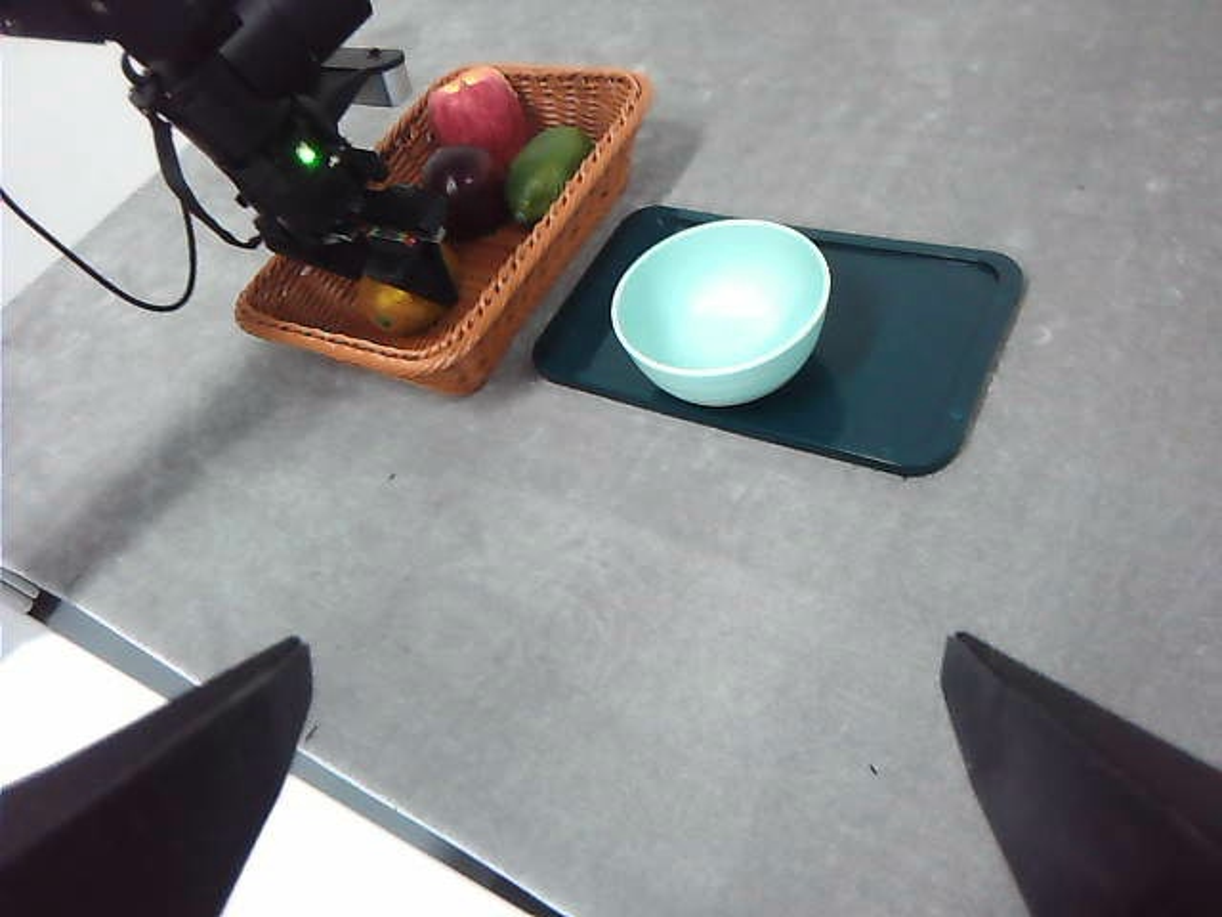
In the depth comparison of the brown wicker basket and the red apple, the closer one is the brown wicker basket.
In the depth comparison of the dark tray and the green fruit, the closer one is the dark tray.
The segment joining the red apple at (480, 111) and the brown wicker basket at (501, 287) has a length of 181 mm.
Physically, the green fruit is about 75 mm in length.
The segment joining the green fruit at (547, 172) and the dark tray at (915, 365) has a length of 275 mm.
